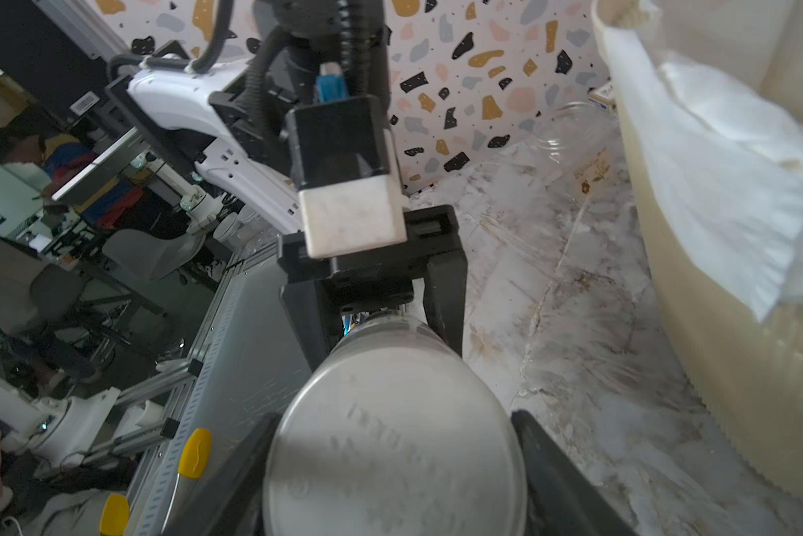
How should I move — left/right, up/down — so the gripper aims at the white bag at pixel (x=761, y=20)?
Right: 9 in; up: 4 in.

How much does the wrist need to advance for the fingertips to be even with the white bag?
Roughly 7 in.

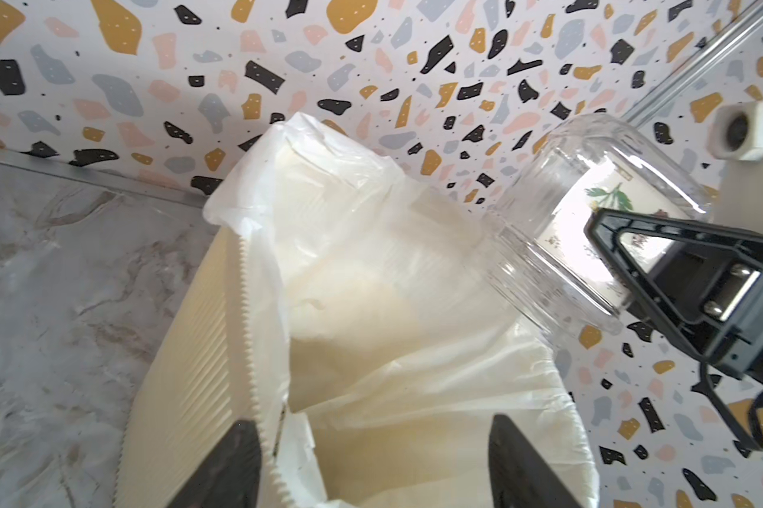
How much does the wrist need to advance for the fingertips to be even with the white bag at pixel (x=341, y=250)?
Roughly 9 in.

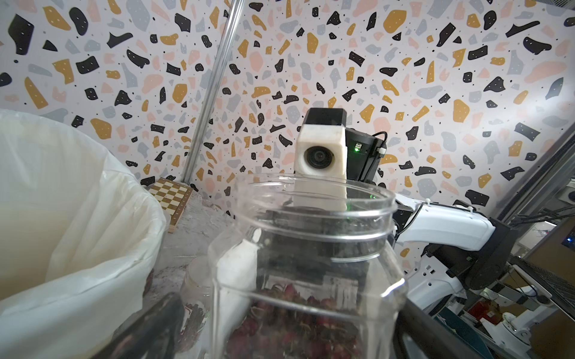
How much does the wrist need to advance for the fingertips to be even with the white bag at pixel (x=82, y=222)?
Roughly 5 in.

